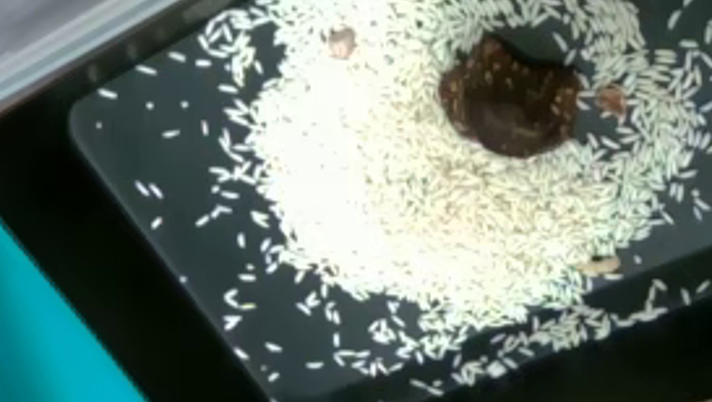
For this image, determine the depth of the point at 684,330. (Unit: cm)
~29.3cm

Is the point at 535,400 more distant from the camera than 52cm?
no

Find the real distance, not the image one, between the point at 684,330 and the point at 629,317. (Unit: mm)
~20mm

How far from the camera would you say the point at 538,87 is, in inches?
~10.1in

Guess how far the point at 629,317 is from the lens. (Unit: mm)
~301mm

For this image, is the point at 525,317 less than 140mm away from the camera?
no

